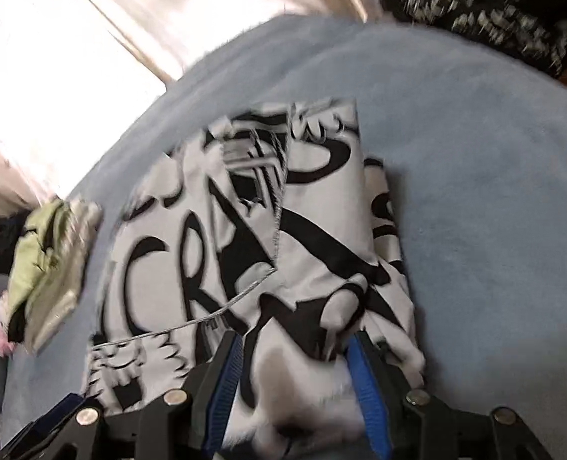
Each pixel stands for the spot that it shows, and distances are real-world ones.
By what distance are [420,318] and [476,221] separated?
0.073 meters

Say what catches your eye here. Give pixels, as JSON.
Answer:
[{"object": "black-and-white patterned cloth", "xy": [323, 219]}]

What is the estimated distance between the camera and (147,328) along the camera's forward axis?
8.35 inches

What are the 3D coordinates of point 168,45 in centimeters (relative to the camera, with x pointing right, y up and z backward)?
(-46.1, 75.0, -101.2)

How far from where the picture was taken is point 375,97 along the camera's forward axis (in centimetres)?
30.7

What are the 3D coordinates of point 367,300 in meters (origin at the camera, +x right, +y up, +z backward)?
(0.040, -0.033, -0.138)

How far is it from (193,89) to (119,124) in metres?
0.600

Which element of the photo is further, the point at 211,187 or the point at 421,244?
the point at 211,187

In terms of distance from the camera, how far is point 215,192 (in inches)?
8.75

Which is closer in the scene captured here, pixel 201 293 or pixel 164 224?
pixel 201 293

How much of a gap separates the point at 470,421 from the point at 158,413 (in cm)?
8.2

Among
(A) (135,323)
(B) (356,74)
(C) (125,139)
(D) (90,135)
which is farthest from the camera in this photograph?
(D) (90,135)

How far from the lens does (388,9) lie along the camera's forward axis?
78.8 cm

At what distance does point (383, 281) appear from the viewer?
14.6 centimetres

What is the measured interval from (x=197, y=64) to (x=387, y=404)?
122.3cm

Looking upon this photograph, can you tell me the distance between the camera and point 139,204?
27.0 centimetres

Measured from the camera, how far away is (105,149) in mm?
1232

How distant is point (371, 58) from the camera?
0.372m
